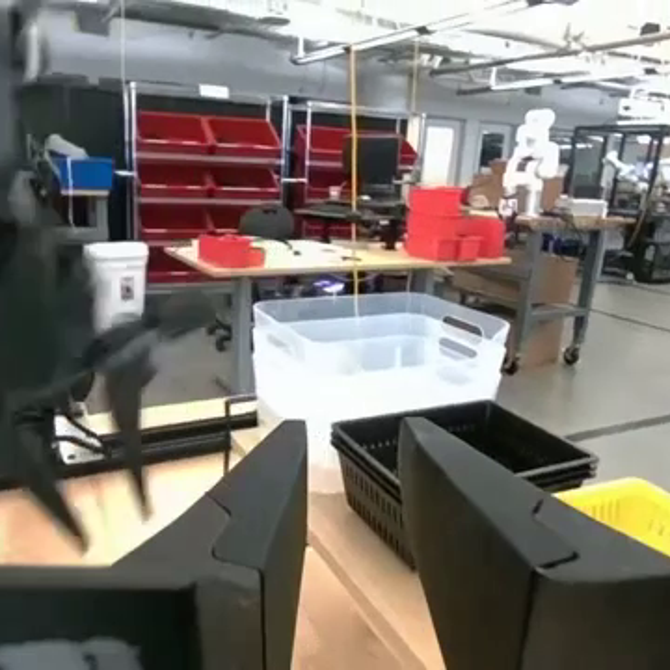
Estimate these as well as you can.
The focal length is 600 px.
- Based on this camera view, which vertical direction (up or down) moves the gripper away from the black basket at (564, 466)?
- up
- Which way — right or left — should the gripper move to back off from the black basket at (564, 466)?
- left
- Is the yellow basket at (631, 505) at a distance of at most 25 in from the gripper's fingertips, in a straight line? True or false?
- true
